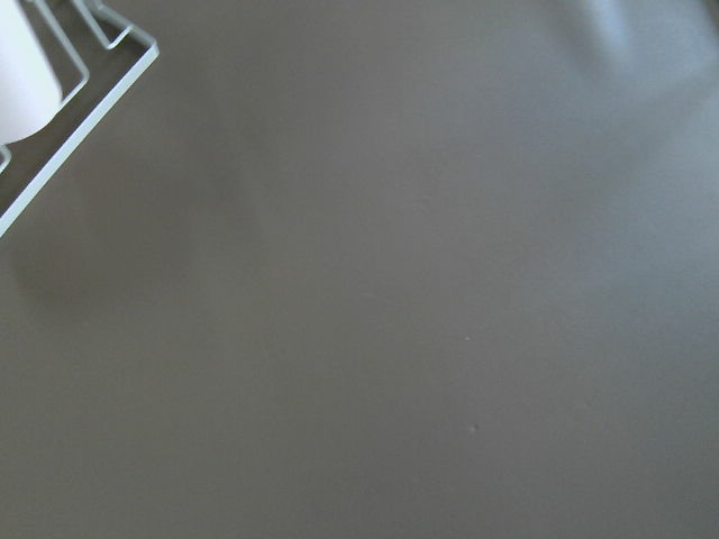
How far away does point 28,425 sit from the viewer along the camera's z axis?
1.126 feet

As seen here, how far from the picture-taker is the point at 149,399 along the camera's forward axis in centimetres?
35.7

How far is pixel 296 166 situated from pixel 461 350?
0.623ft

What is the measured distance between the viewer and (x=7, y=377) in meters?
0.345

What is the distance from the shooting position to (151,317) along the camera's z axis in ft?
1.200

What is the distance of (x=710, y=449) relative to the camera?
1.364 ft

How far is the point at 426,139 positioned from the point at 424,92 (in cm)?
4.2

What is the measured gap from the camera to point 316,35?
0.431 meters

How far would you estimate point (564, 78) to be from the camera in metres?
0.458

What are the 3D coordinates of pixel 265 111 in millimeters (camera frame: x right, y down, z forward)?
(-74, -126, 410)

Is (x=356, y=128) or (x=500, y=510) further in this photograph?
(x=356, y=128)

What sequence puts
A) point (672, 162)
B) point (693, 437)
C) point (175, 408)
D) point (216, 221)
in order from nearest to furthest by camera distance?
point (175, 408)
point (216, 221)
point (693, 437)
point (672, 162)

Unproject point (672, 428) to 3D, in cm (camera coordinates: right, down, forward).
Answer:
(24.8, 12.4, 41.4)

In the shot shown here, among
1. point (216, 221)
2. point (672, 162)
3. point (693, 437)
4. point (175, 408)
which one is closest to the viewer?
point (175, 408)

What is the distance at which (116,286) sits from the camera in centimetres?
36.5

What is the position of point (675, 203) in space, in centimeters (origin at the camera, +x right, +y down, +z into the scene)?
(27.5, -6.0, 45.4)

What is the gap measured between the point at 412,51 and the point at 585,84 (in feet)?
0.516

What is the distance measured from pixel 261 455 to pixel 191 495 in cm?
5.2

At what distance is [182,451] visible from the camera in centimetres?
35.4

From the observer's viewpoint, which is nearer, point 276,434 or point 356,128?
point 276,434

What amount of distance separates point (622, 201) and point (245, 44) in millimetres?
340

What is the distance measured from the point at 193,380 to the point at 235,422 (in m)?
0.041

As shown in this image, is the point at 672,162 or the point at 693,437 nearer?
the point at 693,437
